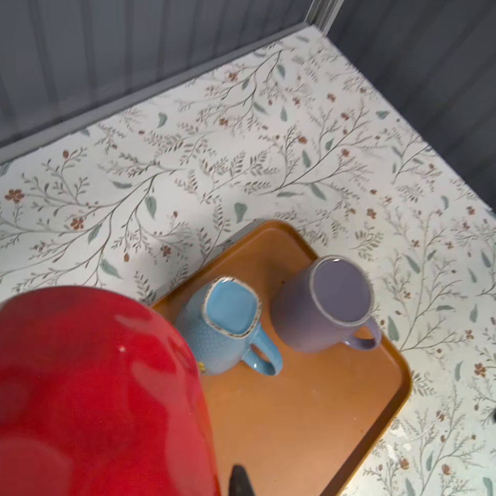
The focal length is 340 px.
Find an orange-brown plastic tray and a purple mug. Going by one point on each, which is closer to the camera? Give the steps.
Orange-brown plastic tray: pixel (300, 425), depth ≈ 38.1 cm
Purple mug: pixel (323, 302), depth ≈ 34.1 cm
Compare the depths: 34.1 < 38.1
Closer: purple mug
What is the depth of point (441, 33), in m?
0.548
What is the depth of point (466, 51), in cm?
53.6
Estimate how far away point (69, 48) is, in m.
0.398
